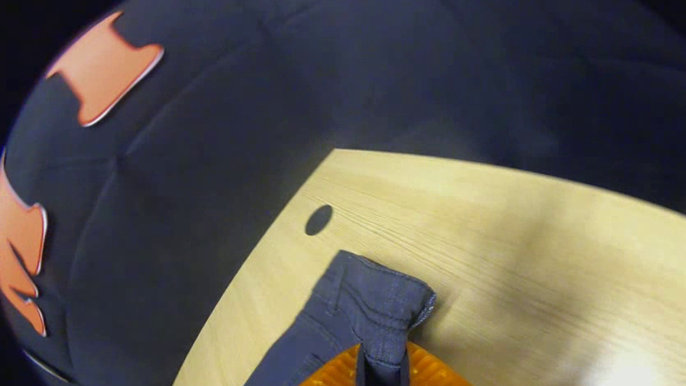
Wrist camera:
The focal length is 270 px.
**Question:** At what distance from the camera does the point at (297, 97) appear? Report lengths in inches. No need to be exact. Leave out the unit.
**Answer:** 18

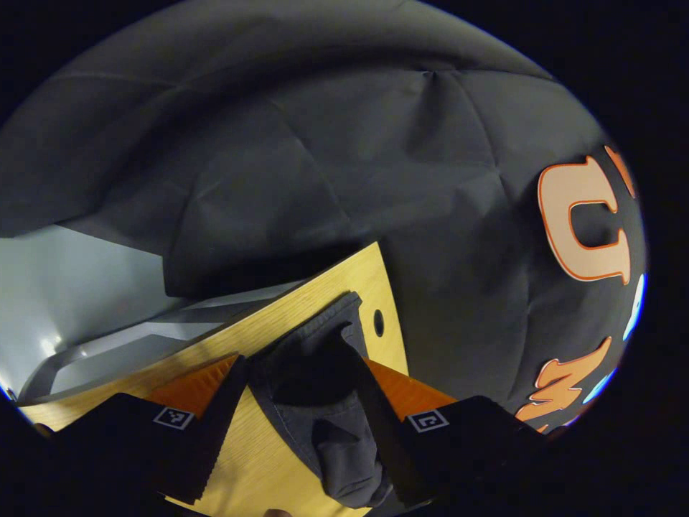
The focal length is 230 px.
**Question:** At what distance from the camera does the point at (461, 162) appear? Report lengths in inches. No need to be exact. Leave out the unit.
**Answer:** 16

